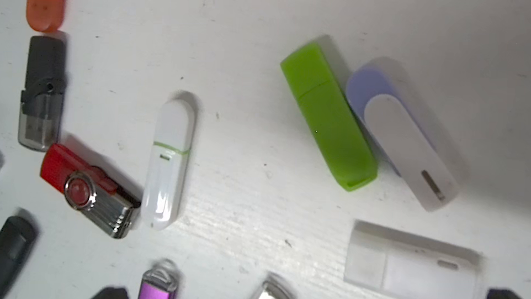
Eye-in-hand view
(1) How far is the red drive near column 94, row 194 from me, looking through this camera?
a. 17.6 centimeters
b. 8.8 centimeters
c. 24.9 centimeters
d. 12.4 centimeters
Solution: a
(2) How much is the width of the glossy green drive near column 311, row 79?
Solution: 1.7 centimeters
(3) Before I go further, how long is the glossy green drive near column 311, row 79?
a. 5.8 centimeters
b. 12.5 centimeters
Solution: a
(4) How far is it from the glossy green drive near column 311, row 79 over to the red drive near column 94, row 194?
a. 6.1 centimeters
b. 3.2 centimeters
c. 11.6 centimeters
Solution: c
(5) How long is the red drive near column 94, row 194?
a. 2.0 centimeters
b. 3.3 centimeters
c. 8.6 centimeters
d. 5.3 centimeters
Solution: d
